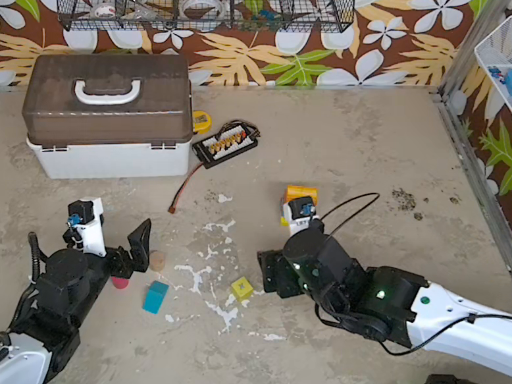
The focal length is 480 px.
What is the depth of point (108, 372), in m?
0.815
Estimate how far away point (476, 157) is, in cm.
115.7
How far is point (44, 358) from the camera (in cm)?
60.5
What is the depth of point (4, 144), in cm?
112.2
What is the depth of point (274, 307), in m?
0.886
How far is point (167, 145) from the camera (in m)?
0.941
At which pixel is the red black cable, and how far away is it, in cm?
(174, 207), 101.0 cm
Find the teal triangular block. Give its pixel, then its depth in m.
(153, 295), 0.883 m
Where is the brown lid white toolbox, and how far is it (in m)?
(114, 116), 0.890 m
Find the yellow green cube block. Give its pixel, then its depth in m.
(241, 288), 0.877 m
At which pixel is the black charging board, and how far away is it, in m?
(235, 137), 1.109 m
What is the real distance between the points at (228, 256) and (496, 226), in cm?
57.4
